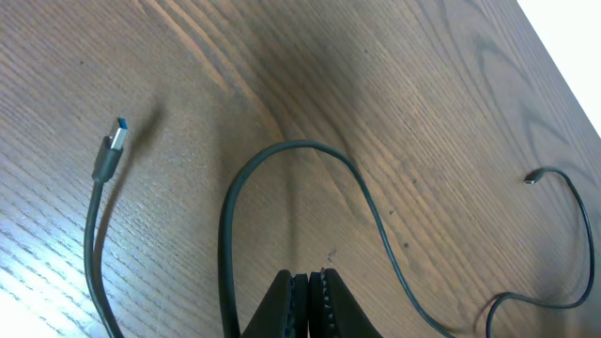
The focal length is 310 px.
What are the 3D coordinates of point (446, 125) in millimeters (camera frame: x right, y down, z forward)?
(148, -47, 314)

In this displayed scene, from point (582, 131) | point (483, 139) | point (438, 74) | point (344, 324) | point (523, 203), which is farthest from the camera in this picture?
point (582, 131)

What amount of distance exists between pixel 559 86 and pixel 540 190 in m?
0.147

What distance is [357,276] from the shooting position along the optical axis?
0.863 ft

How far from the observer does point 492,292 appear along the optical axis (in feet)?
1.096

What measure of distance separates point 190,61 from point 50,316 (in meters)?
0.179

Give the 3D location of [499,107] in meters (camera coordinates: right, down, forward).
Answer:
(0.227, -0.073, 0.350)

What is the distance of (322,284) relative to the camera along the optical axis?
76 mm

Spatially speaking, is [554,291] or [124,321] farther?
[554,291]

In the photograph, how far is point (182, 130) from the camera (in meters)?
0.209

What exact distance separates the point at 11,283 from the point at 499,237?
16.61 inches

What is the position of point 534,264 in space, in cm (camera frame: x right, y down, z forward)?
(28.2, 11.4, 36.8)

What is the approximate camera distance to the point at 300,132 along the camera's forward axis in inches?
9.67

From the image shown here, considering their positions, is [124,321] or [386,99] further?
[386,99]

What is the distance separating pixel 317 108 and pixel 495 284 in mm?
282

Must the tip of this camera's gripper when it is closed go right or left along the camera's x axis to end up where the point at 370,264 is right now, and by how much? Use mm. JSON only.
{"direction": "right", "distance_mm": 60}

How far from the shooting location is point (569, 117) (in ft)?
1.347

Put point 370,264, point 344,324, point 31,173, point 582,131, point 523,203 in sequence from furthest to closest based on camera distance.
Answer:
point 582,131 > point 523,203 > point 370,264 > point 31,173 > point 344,324

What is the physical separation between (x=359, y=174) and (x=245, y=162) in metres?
0.101

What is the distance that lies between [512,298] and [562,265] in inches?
4.19

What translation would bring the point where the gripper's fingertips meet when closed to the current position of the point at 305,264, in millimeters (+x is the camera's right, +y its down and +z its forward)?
(3, 41, 149)

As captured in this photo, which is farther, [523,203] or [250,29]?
[523,203]

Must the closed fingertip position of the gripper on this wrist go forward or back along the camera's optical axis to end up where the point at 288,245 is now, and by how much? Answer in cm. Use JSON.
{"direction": "forward", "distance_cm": 14.3}

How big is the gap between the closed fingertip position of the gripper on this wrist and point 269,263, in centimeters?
14.3

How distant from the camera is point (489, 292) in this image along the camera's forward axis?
0.333m

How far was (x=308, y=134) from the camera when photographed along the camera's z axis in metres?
0.248

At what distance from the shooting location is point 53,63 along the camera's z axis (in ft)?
0.592
